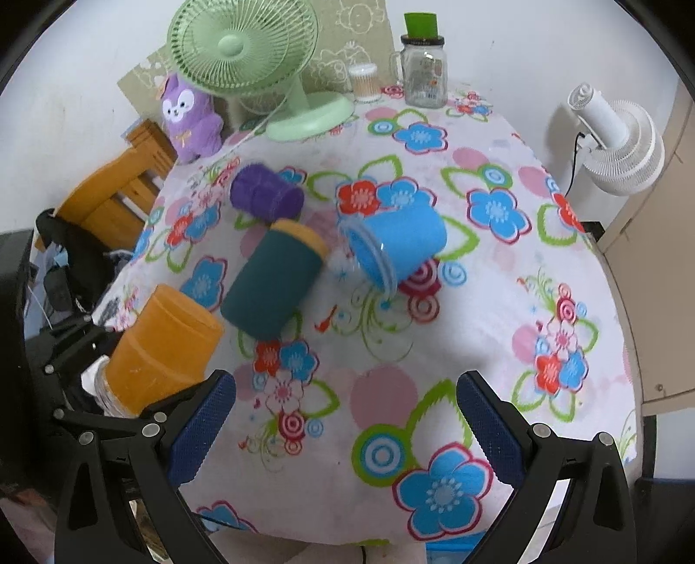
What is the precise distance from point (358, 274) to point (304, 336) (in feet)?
0.264

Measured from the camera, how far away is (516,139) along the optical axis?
1.011 feet

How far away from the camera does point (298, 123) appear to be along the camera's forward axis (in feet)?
1.274

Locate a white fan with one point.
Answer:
(621, 148)

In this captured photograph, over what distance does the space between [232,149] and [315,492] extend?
0.563 metres

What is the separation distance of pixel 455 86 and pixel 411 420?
61.3 centimetres

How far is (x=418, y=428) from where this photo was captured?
0.646 ft

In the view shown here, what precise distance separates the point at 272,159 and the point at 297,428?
15.49 inches

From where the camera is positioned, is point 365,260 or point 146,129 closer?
point 365,260

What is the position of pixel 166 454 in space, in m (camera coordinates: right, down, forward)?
(-0.053, 0.047, 0.056)

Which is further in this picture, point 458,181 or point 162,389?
point 458,181

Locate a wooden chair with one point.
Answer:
[113,191]

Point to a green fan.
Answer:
[261, 65]

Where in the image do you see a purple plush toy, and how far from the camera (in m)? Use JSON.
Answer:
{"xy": [189, 117], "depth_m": 0.371}

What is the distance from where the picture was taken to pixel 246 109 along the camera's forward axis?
46.7 centimetres

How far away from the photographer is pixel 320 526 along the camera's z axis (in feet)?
0.568

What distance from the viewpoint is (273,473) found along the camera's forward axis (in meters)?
0.202

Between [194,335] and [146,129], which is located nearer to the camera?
[194,335]

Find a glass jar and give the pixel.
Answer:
[424, 72]

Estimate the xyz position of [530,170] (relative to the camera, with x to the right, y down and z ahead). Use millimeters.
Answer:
(258, -177, 278)

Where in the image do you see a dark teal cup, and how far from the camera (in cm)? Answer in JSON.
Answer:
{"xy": [272, 284], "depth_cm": 22.6}

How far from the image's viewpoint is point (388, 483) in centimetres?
18.2

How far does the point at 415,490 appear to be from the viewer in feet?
0.571
